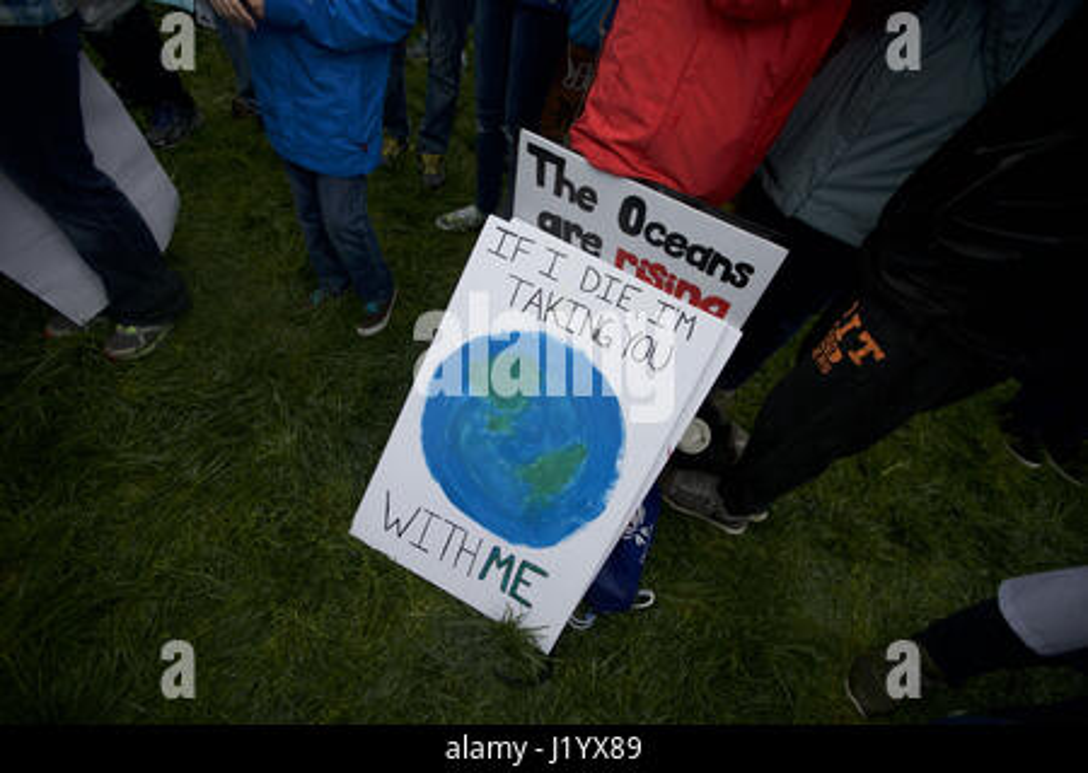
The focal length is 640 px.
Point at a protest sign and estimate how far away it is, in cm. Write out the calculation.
Pixel: (535, 426)
Endpoints: (448, 590), (617, 271)
Size in the image = sqrt((617 - 448)^2 + (590 - 271)^2) = 361 px
Real size ≈ 60.1 cm
Distance from the camera = focal length * real size / size in the image = 640 * 60.1 / 361 = 106.5 cm
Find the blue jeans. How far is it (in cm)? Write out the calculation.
Pixel: (339, 233)
Endpoints: (286, 160), (375, 303)
Size in the image = sqrt((375 - 286)^2 + (303 - 160)^2) = 168 px
Real size ≈ 38.2 cm
Distance from the camera = focal length * real size / size in the image = 640 * 38.2 / 168 = 145.5 cm
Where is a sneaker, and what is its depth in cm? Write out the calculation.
Pixel: (702, 498)
Endpoints: (663, 477), (755, 522)
Size in the image = sqrt((755 - 663)^2 + (522 - 477)^2) = 102 px
Real size ≈ 24.1 cm
Distance from the camera = focal length * real size / size in the image = 640 * 24.1 / 102 = 151.2 cm
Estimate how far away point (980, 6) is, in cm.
91.6
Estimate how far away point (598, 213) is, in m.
1.077
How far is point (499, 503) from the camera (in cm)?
109.2
